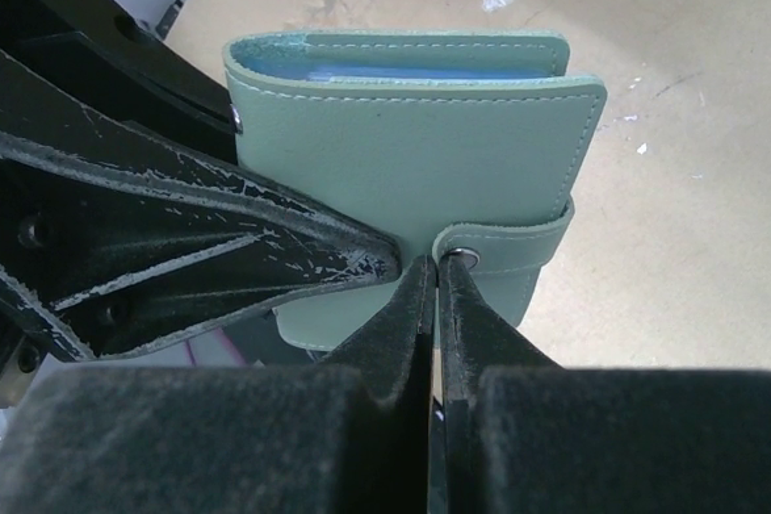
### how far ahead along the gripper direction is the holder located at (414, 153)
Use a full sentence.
In the pointing direction, the distance still to close between the jaws and the holder located at (414, 153) is 0.5 centimeters.

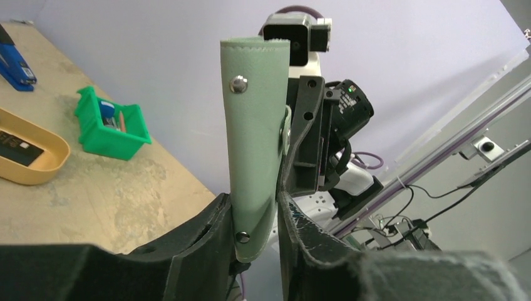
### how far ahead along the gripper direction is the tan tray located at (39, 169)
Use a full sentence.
In the pointing direction, the distance still to close between the jaws and the tan tray located at (39, 169) is 18.0 centimeters.

